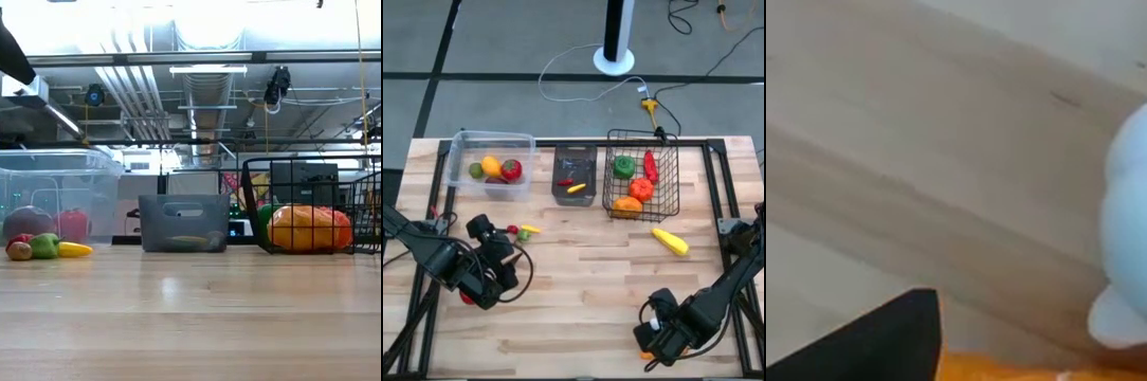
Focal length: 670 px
Say the depth of the point at (843,162). Measure in cm. Roughly is fine. Digits only.
18
How far back from the lens is the point at (878,299) (cm)? Roughly is fine. Digits only.
19
Camera distance of the point at (819,88) (cm)? Roughly is fine. Digits only.
18
So is the point at (797,1) further from the camera than 8 centimeters, would you say? Answer yes or no.
Yes
Compute the norm of the vector from the point at (797,1) to the point at (862,205). Measure in cm. Roughly is fine. Digits only.
5
